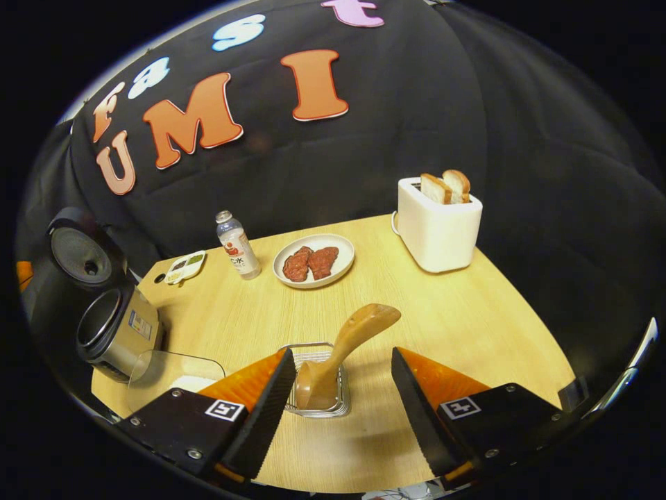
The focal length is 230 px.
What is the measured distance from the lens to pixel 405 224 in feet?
1.63

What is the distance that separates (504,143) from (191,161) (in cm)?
102.4

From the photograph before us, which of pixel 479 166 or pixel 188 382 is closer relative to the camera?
pixel 188 382

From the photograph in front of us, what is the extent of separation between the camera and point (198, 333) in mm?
389

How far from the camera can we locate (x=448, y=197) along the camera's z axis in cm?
34.5

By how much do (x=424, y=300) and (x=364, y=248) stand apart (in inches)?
9.24

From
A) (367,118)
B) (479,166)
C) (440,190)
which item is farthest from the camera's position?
(479,166)

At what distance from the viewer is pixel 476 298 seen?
34.0 cm

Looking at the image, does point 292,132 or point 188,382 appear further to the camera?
point 292,132

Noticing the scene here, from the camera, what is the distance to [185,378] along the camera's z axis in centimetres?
27.9

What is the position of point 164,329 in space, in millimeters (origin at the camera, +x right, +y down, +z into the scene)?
(-428, 223, 407)

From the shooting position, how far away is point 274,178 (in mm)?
633

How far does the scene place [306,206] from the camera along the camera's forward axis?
0.70 m

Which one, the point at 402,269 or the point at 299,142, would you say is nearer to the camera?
the point at 402,269

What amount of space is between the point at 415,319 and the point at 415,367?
0.825ft

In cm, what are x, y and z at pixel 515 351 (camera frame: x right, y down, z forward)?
(28.0, 17.6, 22.2)

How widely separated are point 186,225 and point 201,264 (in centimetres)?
21.0

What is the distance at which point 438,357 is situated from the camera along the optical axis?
263 mm

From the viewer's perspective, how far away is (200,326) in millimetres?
409

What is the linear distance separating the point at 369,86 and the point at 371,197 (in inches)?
16.01

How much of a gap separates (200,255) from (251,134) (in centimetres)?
48.2

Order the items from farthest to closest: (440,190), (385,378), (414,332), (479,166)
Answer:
1. (479,166)
2. (440,190)
3. (414,332)
4. (385,378)

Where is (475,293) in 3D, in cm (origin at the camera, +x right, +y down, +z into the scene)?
(26.8, 9.2, 35.0)
